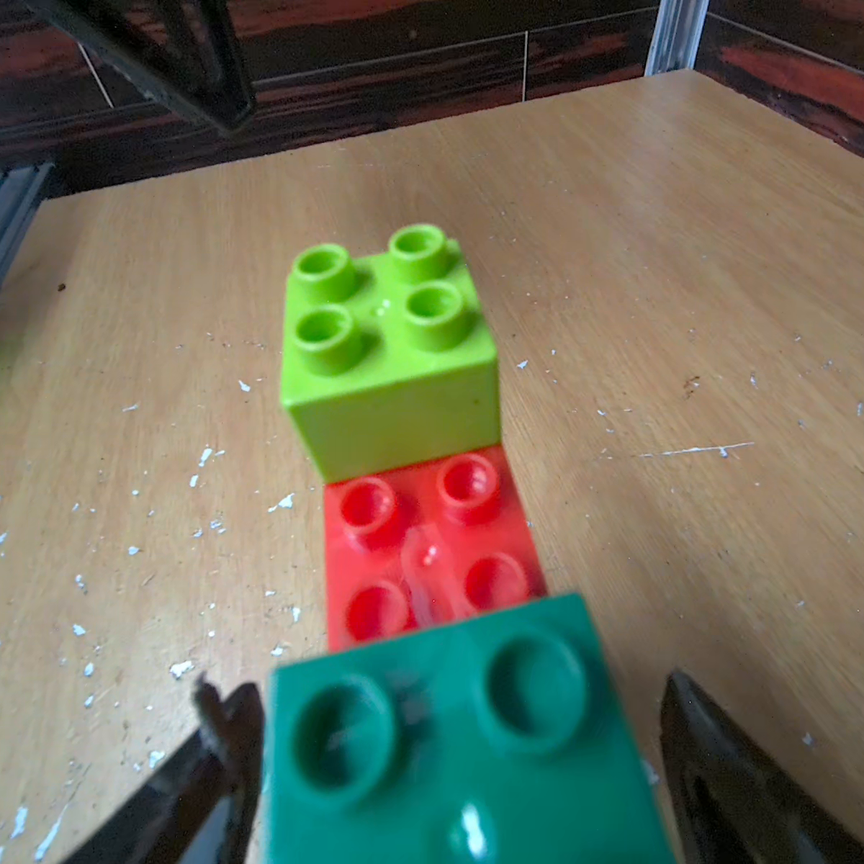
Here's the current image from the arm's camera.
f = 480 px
(1) Robot: what's my move to the small square lime-green brick at (387, 373) in my own frame, on all axes?
Solution: Left: 1.0 cm, up: 6.4 cm, forward: 0.1 cm
